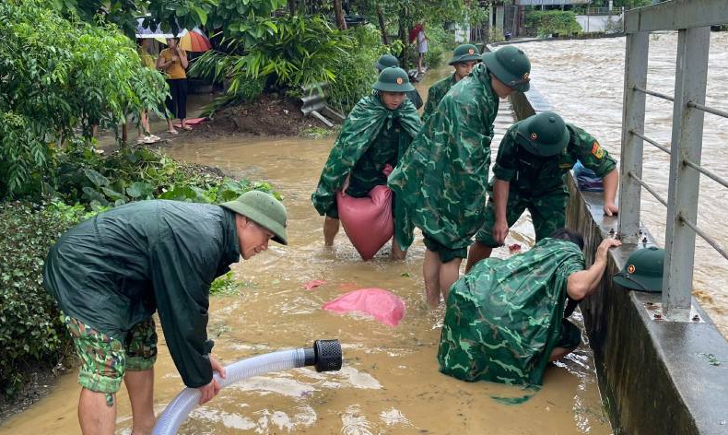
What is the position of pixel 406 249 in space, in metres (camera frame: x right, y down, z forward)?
(0.31, 0.23, 6.01)

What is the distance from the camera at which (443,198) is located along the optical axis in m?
4.86

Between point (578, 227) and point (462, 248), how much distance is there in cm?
137

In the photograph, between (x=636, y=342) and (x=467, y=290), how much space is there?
35.0 inches

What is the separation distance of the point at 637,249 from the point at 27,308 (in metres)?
2.82

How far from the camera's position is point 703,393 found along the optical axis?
2656 mm

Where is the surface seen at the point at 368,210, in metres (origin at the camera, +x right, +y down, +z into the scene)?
(0.03, -0.05, 6.04)

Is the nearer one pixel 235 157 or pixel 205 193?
pixel 205 193

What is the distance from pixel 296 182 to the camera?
907cm

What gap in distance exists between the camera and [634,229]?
170 inches

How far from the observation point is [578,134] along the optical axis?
492 cm

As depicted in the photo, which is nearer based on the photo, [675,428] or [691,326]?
[675,428]

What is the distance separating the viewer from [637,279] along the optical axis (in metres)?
3.60

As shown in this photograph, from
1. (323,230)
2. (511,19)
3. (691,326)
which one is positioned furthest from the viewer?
(511,19)

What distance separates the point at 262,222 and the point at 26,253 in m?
1.63

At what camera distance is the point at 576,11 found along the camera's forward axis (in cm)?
6070

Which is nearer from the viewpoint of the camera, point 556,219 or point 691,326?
point 691,326

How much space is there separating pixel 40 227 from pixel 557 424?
2790 millimetres

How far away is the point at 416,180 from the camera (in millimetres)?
5066

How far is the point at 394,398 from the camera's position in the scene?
3895 millimetres

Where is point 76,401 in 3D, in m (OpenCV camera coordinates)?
(-1.33, 0.85, 3.86)

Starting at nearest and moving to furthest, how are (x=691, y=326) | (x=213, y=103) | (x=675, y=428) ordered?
1. (x=675, y=428)
2. (x=691, y=326)
3. (x=213, y=103)

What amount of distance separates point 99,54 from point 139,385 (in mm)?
3179
